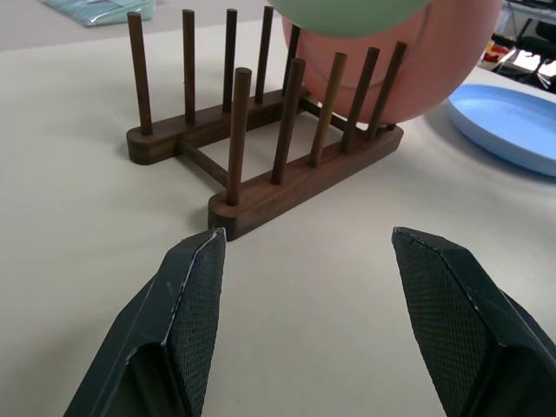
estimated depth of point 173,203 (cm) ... 22.5
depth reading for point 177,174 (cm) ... 25.0
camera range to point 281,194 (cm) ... 22.8
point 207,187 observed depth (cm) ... 24.4
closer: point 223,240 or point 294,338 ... point 223,240
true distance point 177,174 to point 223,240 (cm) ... 16.0
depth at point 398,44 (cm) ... 25.2
